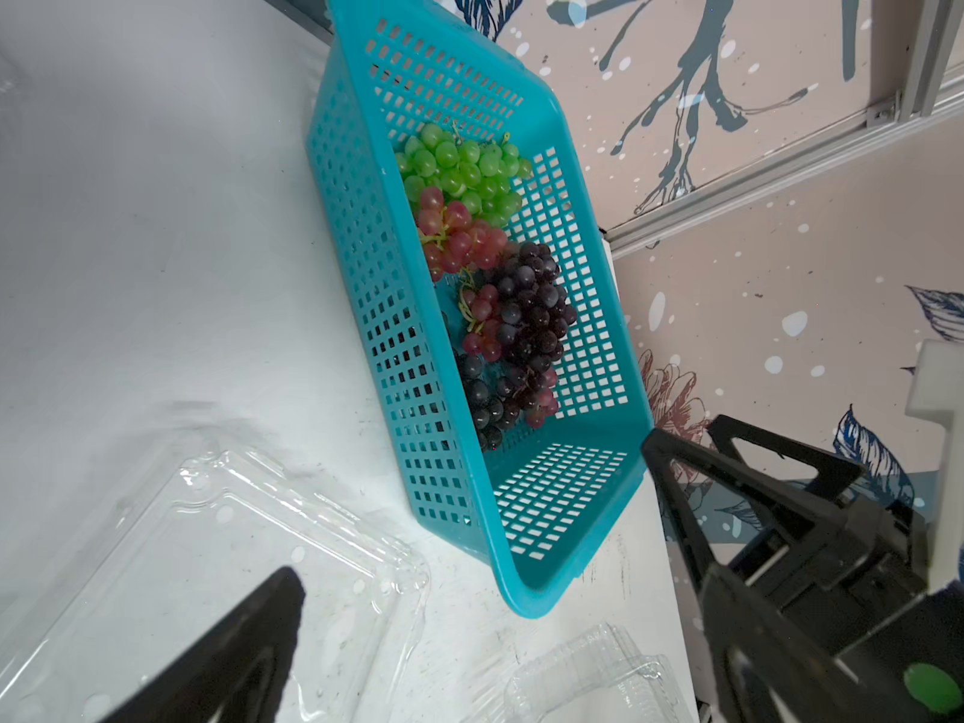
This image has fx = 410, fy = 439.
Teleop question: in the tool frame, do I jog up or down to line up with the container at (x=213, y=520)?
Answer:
down
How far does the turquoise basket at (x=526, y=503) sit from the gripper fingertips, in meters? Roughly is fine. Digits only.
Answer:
0.22
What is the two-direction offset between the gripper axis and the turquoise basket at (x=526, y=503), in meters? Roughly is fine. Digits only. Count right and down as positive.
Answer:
0.02, 0.15
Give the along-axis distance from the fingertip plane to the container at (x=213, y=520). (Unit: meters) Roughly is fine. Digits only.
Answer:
0.08
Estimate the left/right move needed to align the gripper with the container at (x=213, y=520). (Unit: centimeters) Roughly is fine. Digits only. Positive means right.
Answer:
-14
